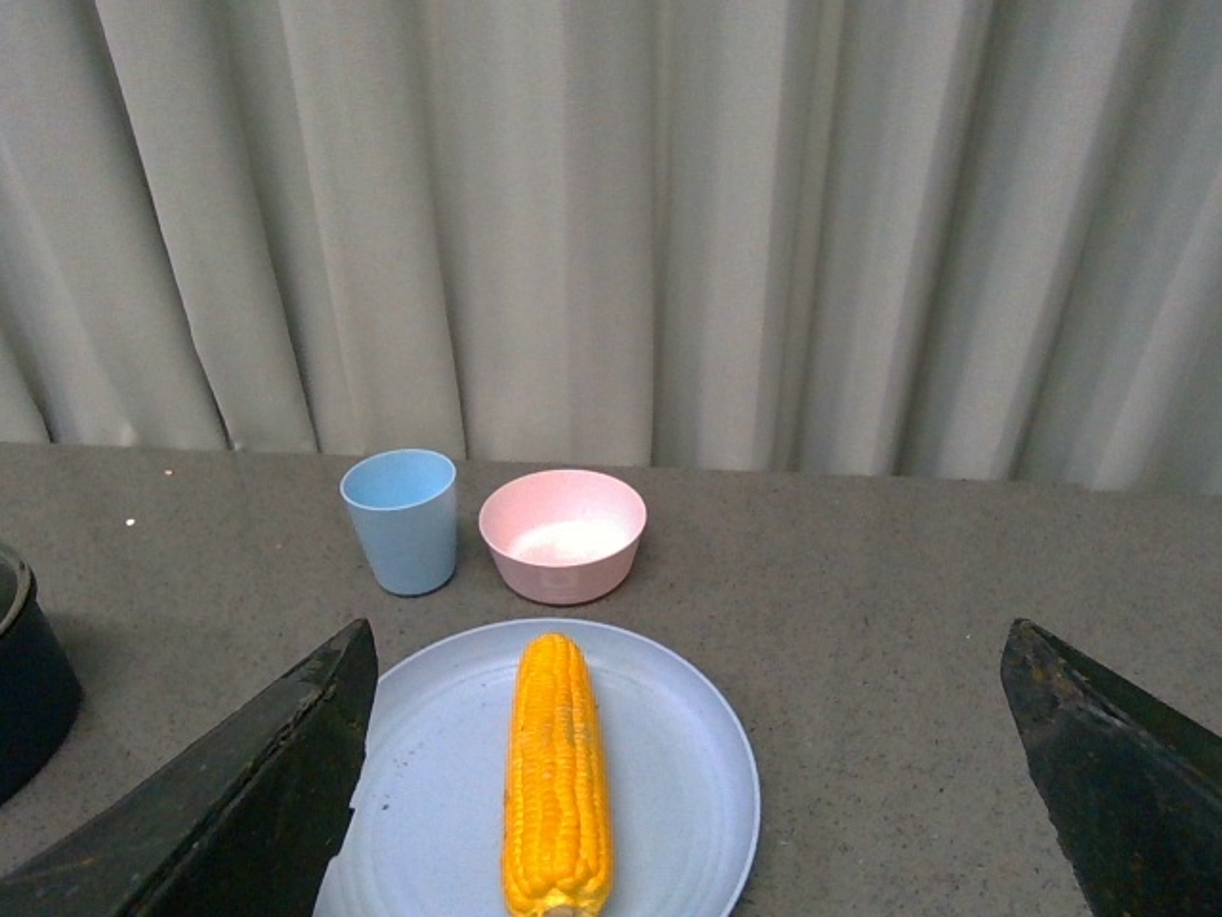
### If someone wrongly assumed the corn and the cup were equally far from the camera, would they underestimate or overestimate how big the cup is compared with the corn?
underestimate

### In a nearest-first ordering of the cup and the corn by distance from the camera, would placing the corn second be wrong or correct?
wrong

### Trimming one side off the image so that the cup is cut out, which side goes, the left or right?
left

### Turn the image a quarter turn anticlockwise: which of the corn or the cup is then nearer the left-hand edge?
the cup

